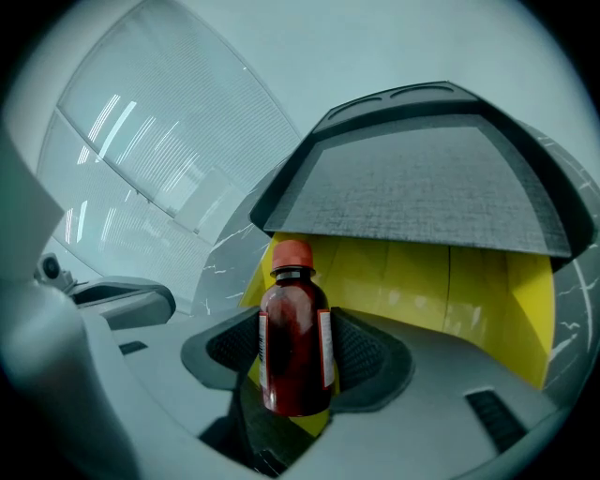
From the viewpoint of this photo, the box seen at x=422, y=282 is 8 cm away.
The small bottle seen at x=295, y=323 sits 8 cm from the camera.
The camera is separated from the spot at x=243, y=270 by 22 cm.
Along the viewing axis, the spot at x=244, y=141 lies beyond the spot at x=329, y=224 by 68 cm.
